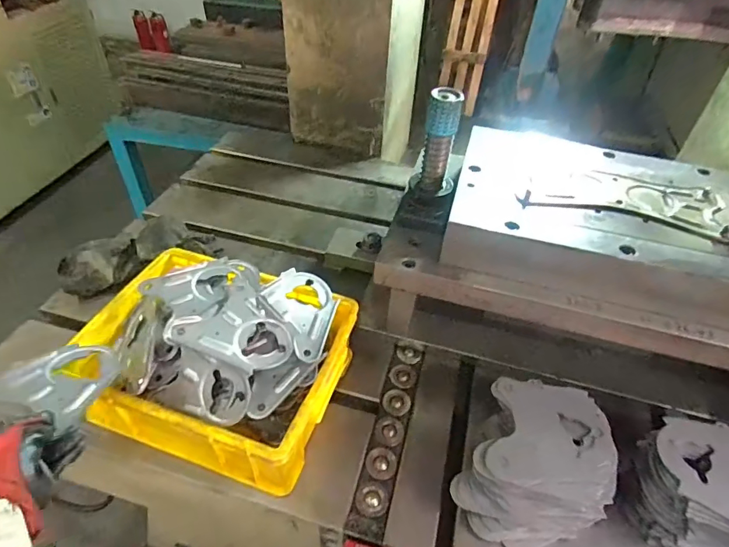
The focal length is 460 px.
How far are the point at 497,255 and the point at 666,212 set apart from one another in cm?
26.8

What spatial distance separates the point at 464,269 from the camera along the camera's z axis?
0.67 m

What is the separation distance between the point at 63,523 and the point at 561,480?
1625 millimetres

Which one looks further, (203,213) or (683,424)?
(203,213)

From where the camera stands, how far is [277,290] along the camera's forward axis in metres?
0.66

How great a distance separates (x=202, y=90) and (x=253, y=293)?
228.8cm

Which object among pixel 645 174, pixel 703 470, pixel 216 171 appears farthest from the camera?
pixel 216 171

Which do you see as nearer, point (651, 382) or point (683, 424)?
point (683, 424)

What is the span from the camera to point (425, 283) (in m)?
0.68

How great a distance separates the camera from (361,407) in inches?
27.69

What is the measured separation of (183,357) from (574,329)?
0.54 meters

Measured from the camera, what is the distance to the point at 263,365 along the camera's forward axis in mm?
561

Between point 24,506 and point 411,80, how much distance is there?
1531 millimetres

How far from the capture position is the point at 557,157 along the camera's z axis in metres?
0.77

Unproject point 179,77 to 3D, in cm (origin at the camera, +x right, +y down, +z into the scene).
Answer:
(-104.4, -110.6, 257.5)

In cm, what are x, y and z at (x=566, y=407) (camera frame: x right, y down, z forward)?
(25.7, 17.1, 58.0)

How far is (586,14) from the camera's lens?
0.50 meters

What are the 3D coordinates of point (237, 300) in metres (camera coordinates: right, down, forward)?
(-0.175, 0.037, 0.625)

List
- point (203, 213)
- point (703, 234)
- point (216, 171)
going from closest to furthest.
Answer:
1. point (703, 234)
2. point (203, 213)
3. point (216, 171)

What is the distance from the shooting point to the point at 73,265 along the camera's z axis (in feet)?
2.69

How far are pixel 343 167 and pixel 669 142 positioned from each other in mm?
1731

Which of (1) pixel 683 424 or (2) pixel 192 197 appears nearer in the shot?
(1) pixel 683 424

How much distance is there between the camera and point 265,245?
968 millimetres
